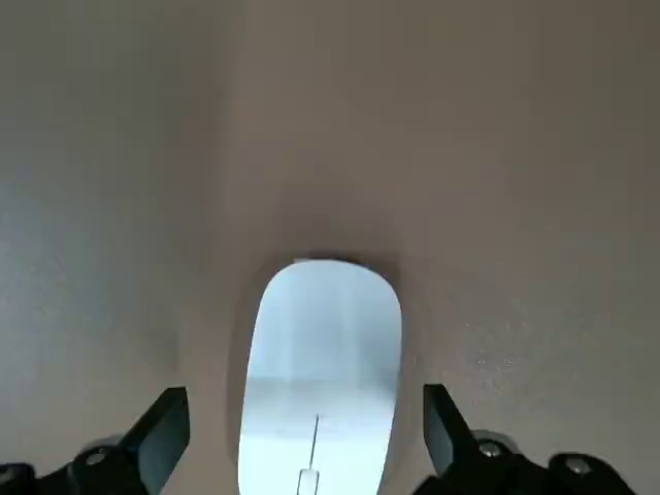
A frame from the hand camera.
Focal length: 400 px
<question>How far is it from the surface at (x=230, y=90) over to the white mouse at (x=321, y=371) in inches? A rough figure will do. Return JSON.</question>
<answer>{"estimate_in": 5}</answer>
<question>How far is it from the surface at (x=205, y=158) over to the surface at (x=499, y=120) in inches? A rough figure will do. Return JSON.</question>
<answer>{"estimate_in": 5}</answer>
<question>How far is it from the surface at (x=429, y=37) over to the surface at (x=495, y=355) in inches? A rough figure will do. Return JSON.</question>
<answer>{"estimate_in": 5}</answer>
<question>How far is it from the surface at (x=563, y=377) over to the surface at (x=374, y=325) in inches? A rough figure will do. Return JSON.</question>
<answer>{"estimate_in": 3}</answer>
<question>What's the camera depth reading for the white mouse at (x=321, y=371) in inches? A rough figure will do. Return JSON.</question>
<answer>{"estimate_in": 6}</answer>
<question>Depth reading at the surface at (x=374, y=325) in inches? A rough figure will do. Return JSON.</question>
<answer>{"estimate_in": 6}</answer>
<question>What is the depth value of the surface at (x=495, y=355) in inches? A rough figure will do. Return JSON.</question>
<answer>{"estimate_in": 7}</answer>
